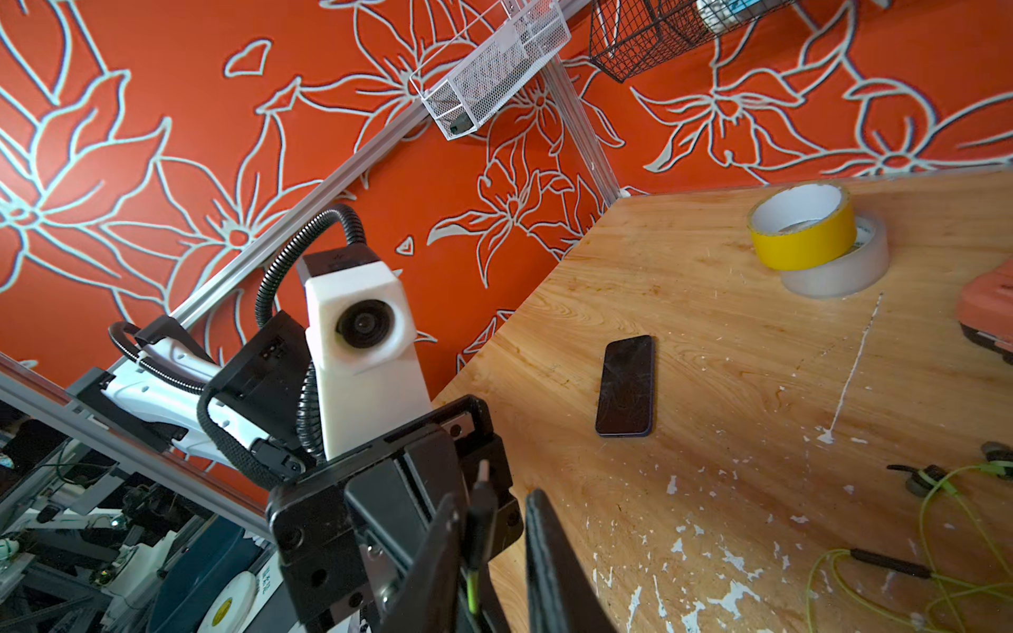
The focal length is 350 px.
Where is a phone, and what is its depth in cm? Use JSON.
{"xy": [624, 396], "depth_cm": 47.6}
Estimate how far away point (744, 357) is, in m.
0.416
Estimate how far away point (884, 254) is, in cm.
37.8
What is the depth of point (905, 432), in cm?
29.0
